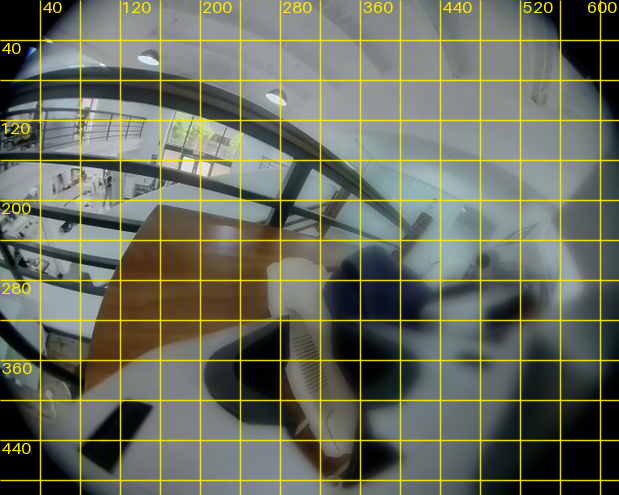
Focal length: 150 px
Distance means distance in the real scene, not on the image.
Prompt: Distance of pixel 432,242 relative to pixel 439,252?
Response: 0.63 meters

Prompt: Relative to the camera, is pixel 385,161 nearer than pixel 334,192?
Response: No

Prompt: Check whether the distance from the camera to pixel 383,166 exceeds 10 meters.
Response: No

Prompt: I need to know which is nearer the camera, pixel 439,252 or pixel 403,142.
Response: Pixel 403,142

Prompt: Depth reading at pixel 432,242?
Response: 3.46 meters

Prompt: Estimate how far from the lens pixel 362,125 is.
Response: 2.69 meters

